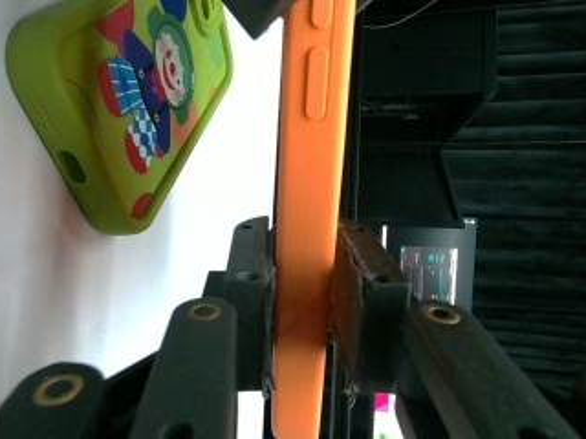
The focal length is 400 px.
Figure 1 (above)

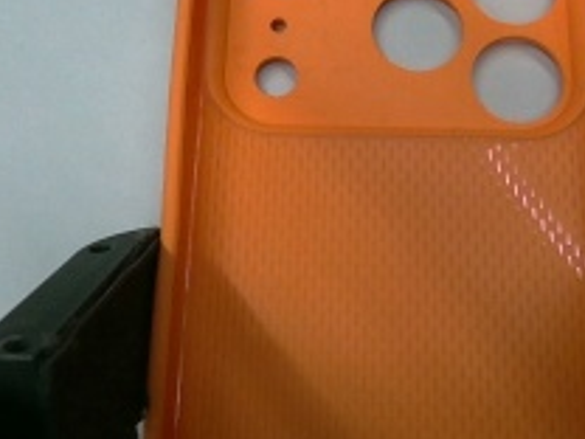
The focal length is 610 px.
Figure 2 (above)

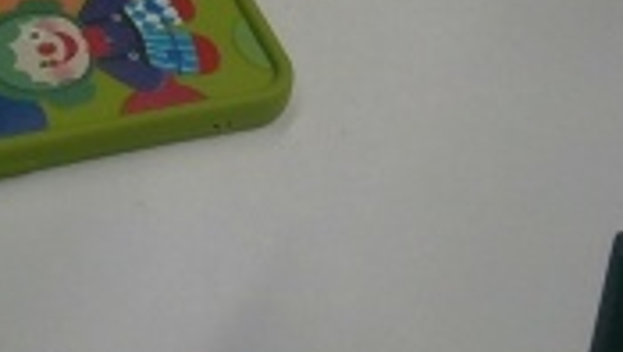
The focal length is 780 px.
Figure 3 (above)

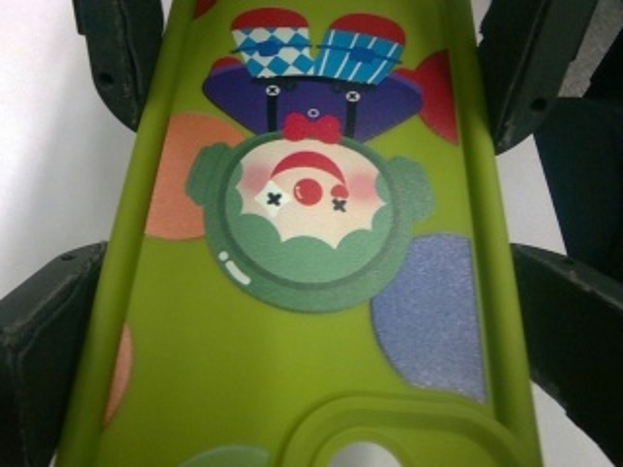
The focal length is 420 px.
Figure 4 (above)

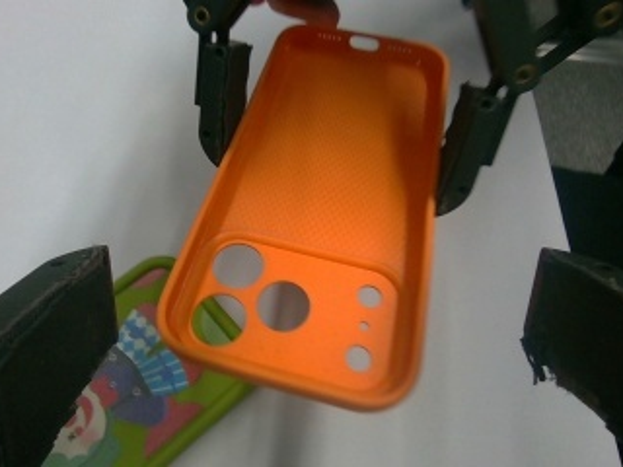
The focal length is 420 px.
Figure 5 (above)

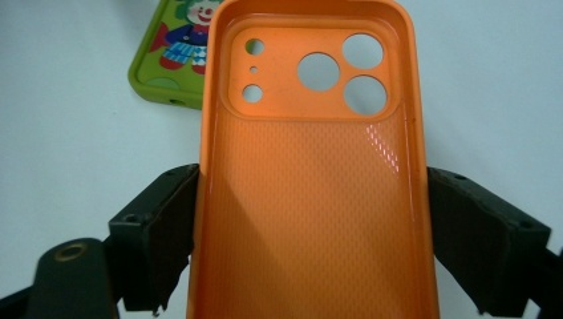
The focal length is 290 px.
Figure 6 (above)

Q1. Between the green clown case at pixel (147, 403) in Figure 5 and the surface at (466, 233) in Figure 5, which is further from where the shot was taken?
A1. The more distant is the surface at (466, 233) in Figure 5.

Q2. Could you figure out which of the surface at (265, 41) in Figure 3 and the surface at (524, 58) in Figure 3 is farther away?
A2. The surface at (524, 58) in Figure 3 is the more distant one.

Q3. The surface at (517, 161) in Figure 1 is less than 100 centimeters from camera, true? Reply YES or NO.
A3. NO

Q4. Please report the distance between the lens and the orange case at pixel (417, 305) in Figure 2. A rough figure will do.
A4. Somewhere near 9 centimeters.

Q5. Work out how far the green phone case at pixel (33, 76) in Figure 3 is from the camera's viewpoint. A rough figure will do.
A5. The green phone case at pixel (33, 76) in Figure 3 sits about 22 centimeters away.

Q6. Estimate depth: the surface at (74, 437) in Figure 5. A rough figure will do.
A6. I'd say 15 centimeters.

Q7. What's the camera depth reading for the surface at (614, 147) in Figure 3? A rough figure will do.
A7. 29 centimeters, roughly.

